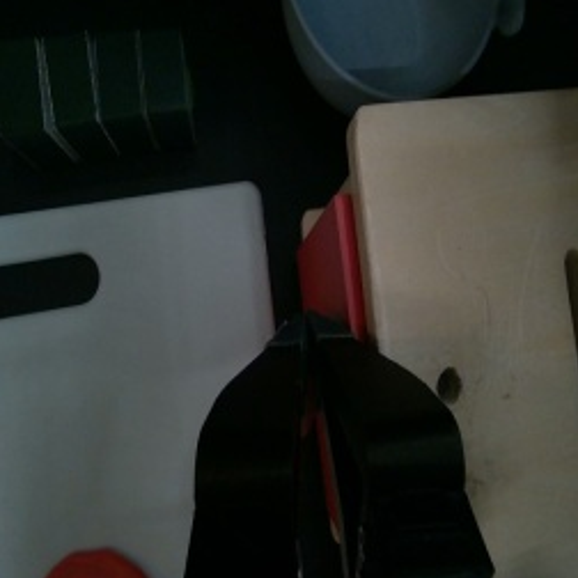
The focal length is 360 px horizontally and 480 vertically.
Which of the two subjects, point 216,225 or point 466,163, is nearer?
point 466,163

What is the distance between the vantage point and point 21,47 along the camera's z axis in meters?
0.178

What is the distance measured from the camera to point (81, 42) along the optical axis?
18.2 cm

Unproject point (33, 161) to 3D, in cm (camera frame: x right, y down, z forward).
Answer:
(-13.9, -5.2, 19.3)

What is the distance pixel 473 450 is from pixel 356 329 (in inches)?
1.93

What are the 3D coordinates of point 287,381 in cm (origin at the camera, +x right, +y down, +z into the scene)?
(0.0, 1.8, 9.1)

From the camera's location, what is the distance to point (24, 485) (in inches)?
7.50

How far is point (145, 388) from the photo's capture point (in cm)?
20.3

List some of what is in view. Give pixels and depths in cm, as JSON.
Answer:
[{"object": "board", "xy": [157, 384], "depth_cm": 20.4}, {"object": "bowl", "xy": [411, 40], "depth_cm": 23.7}, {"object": "box", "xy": [480, 246], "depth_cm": 12.5}]

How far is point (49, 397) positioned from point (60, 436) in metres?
0.017

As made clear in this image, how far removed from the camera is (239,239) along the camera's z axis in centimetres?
21.7

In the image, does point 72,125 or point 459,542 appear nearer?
point 459,542

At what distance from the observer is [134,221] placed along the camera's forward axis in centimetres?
20.9

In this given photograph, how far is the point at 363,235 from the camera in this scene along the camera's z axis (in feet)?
0.399

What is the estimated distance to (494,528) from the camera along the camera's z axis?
119 millimetres

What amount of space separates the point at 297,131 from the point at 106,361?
0.153 meters

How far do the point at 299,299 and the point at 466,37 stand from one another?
0.152 metres
